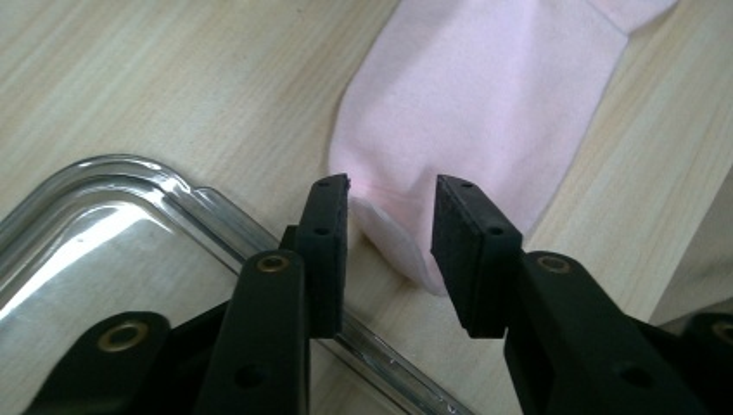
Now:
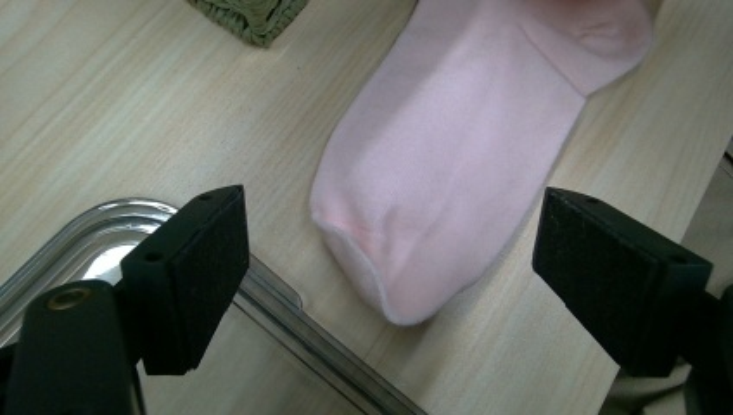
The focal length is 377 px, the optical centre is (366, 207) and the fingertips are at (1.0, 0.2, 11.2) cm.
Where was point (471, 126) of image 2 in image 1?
[501, 76]
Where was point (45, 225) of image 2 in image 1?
[18, 184]
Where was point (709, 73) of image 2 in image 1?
out of view
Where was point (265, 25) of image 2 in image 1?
out of view
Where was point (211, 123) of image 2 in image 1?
[201, 72]
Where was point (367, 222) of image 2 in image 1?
[398, 185]
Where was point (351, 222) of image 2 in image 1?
[379, 186]
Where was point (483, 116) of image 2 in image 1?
[512, 66]
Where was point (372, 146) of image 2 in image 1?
[396, 102]
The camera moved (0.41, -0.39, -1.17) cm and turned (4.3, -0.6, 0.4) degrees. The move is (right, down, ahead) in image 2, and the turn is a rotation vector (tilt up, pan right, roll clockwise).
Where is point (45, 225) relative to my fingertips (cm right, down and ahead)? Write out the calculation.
Same point in image 1: (18, 184)
Lens distortion: small
Without the rotation = (18, 184) rotated by (-4.3, 0.6, -0.4) degrees = (26, 215)
Parallax in x = 26 − 45 = -19 px
Pixels from centre = 26 − 366 = -340 px
Depth = (focal length × move right − pixels from centre × move ahead) ÷ parallax = (377 × 0.41 − (-340) × (-1.17)) ÷ (-19) = (154.57 − 397.8) ÷ (-19) = -243.23 ÷ (-19) = 12.8 cm
Right of the camera = (x − centre x) × depth ÷ focal length = (45 − 366) × 12.8 ÷ 377 = -10.9 cm
Down from the camera = (y − centre y) × depth ÷ focal length = (225 − 207) × 12.8 ÷ 377 = 0.6 cm
From the fingertips = (right, down, depth) − fingertips = (-10.9, 0.6, 12.8) − (1.0, 0.2, 11.2) = (-11.9, 0.4, 1.6) cm
Between the fingers? no
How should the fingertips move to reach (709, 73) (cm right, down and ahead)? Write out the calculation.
Same point in image 1: out of view, so can't triangulate
Depth by eye ≈ 16.5 cm
Right of the camera ≈ 15.2 cm
Down from the camera ≈ -5.9 cm
From the fingertips = (right, down, depth) − fingertips = (15.2, -5.9, 16.5) − (1.0, 0.2, 11.2) = (14.2, -6.1, 5.3) cm
Between the fingers? no
